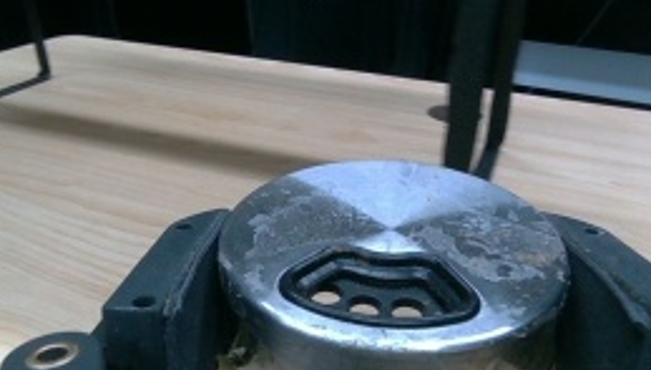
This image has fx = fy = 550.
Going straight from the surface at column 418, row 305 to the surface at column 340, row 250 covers 14 mm.
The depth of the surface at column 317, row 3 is 1744 mm.
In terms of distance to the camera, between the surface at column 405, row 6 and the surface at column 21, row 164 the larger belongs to the surface at column 405, row 6.
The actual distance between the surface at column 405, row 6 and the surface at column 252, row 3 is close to 730 mm.
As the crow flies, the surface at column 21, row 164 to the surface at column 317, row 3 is 1471 mm.
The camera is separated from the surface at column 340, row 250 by 83 mm.
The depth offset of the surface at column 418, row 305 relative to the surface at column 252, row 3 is -1550 mm.
